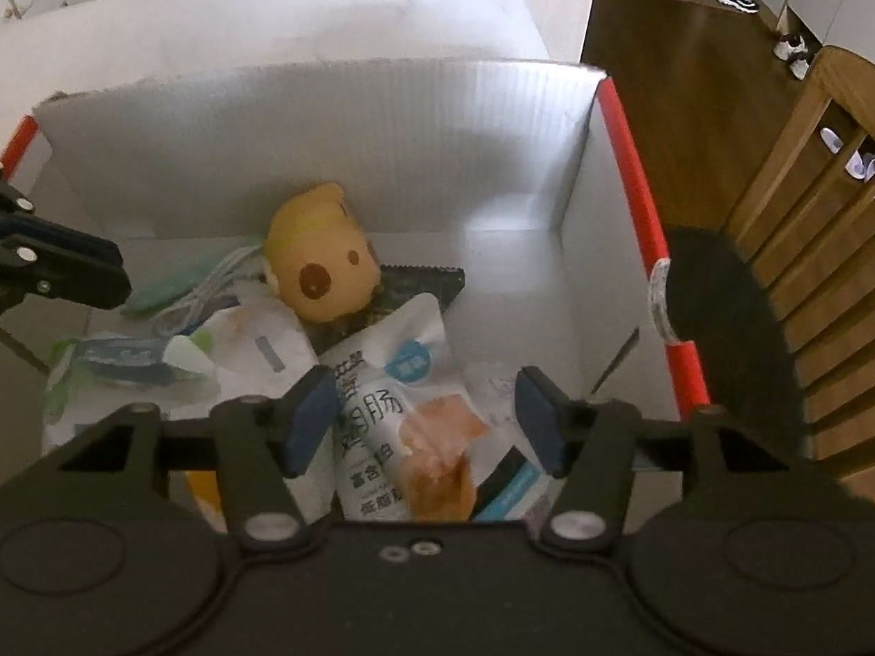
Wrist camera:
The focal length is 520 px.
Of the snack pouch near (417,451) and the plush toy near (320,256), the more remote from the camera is the plush toy.
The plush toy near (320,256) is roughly 4.2 cm across.
